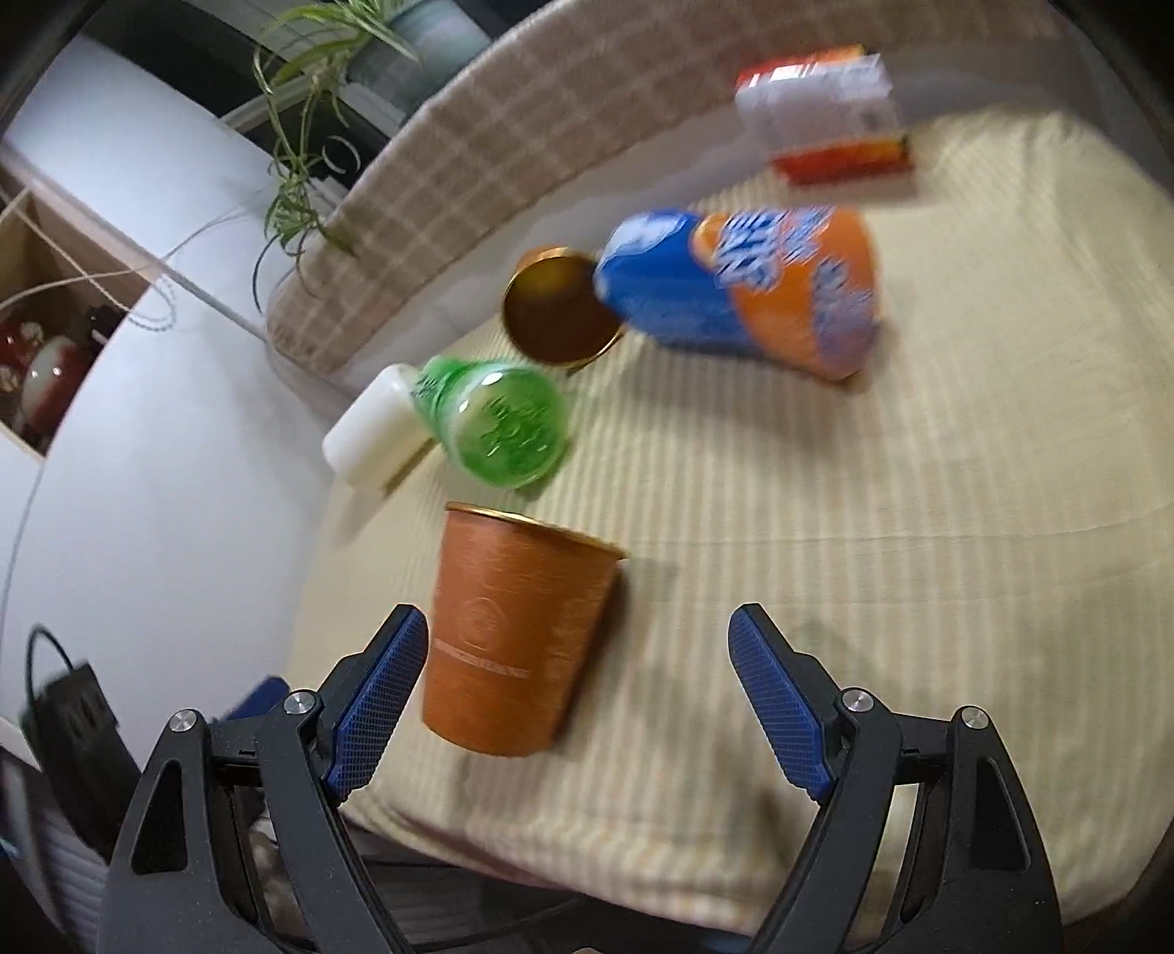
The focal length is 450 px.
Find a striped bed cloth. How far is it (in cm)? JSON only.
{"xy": [955, 525], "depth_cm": 10.6}
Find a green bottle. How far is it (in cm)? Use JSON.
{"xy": [499, 415], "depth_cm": 21.5}
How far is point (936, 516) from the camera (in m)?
0.112
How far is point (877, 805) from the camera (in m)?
0.044
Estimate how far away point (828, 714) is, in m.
0.067
